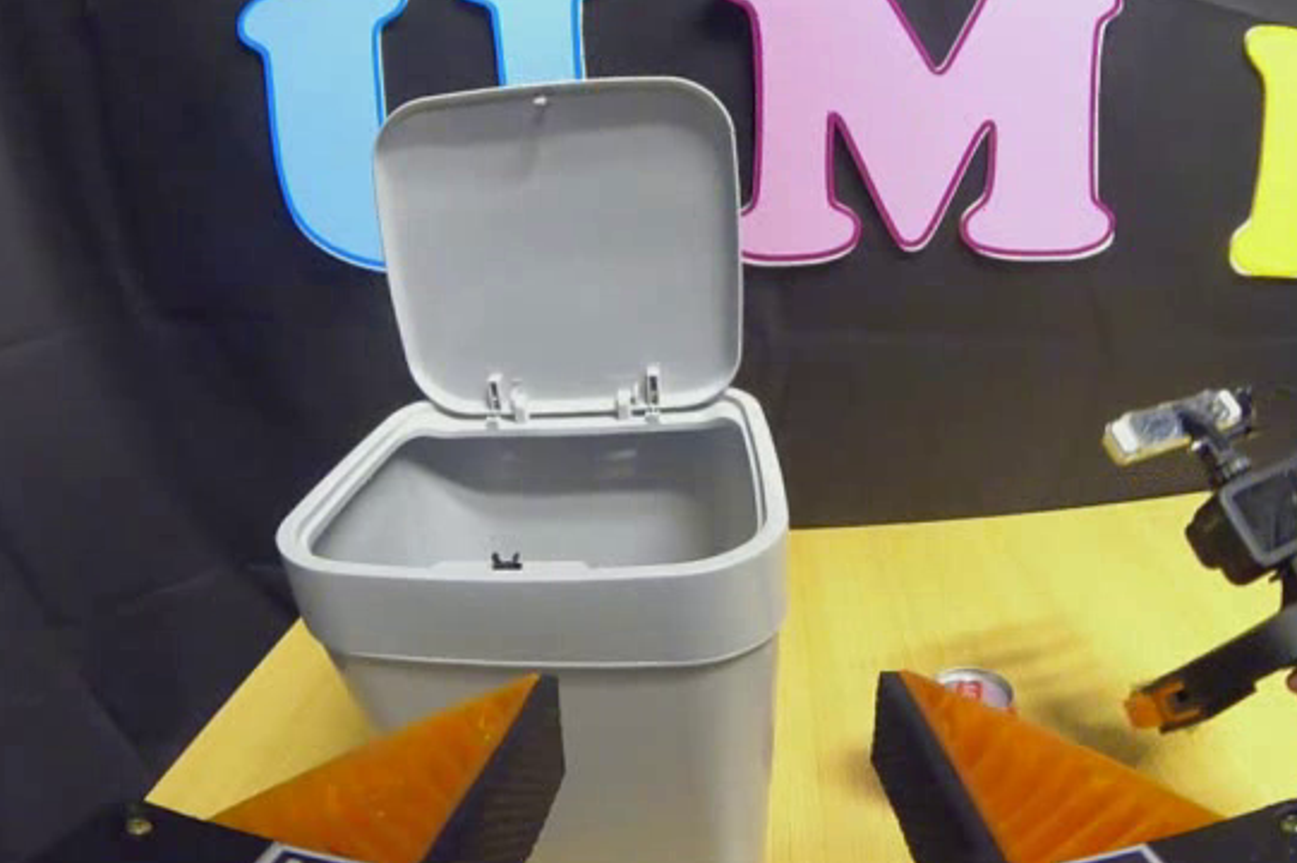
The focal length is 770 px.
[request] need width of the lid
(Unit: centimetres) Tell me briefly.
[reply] Somewhere near 19.6 cm.
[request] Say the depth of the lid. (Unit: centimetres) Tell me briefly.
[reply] Maybe 40.0 cm.
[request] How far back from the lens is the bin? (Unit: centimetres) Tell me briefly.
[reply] Depth: 25.0 cm.
